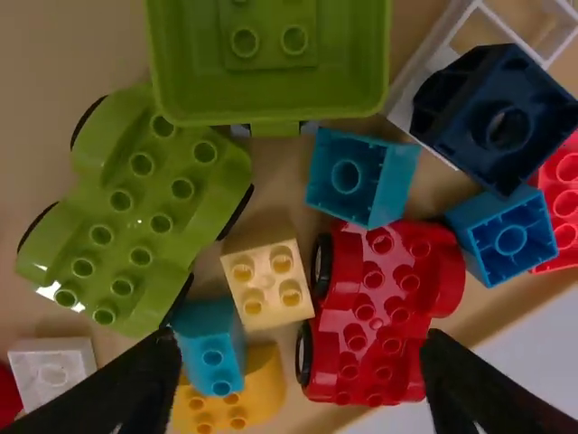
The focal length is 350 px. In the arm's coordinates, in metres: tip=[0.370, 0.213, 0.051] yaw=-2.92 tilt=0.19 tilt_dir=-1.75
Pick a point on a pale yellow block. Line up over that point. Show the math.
Pale yellow block: pixel (269, 302)
Going straight down, the gripper lands at: (288, 268)
Offset right in the picture: about -0.009 m
Offset up in the picture: about -0.016 m
Picture right, in the arm's axes = (cos(yaw), sin(yaw)) = (cos(-2.92), sin(-2.92)) = (-0.976, -0.220)
Picture up, in the arm's axes = (-sin(yaw), cos(yaw)) = (0.220, -0.976)
Move = offset right * picture right + offset up * picture up = -0.009 * (-0.976, -0.220) + (-0.016) * (0.220, -0.976) = (0.005, 0.018) m
New position = tip + move = (0.370, 0.213) + (0.005, 0.018) = (0.375, 0.231) m
Length of the move = sqrt(0.005^2 + 0.018^2) = 0.019 m
Lined up to begin with (within 0.02 m)? 0.019 < 0.02, so yes
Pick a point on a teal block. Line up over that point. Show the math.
Teal block: pixel (210, 352)
Going straight down, the gripper lands at: (288, 268)
Offset right in the picture: about -0.033 m
Offset up in the picture: about -0.035 m
Picture right, in the arm's axes = (cos(yaw), sin(yaw)) = (cos(-2.92), sin(-2.92)) = (-0.976, -0.220)
Picture up, in the arm's axes = (-sin(yaw), cos(yaw)) = (0.220, -0.976)
Move = offset right * picture right + offset up * picture up = -0.033 * (-0.976, -0.220) + (-0.035) * (0.220, -0.976) = (0.025, 0.041) m
New position = tip + move = (0.370, 0.213) + (0.025, 0.041) = (0.395, 0.254) m
Length of the move = sqrt(0.025^2 + 0.041^2) = 0.048 m
Lined up to begin with (within 0.02 m)? 0.048 >= 0.02, so no
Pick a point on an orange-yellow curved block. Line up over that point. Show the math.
Orange-yellow curved block: pixel (256, 384)
Going straight down, the gripper lands at: (288, 268)
Offset right in the picture: about -0.017 m
Offset up in the picture: about -0.065 m
Picture right, in the arm's axes = (cos(yaw), sin(yaw)) = (cos(-2.92), sin(-2.92)) = (-0.976, -0.220)
Picture up, in the arm's axes = (-sin(yaw), cos(yaw)) = (0.220, -0.976)
Move = offset right * picture right + offset up * picture up = -0.017 * (-0.976, -0.220) + (-0.065) * (0.220, -0.976) = (0.002, 0.067) m
New position = tip + move = (0.370, 0.213) + (0.002, 0.067) = (0.372, 0.280) m
Length of the move = sqrt(0.002^2 + 0.067^2) = 0.067 m
Lined up to begin with (within 0.02 m)? 0.067 >= 0.02, so no
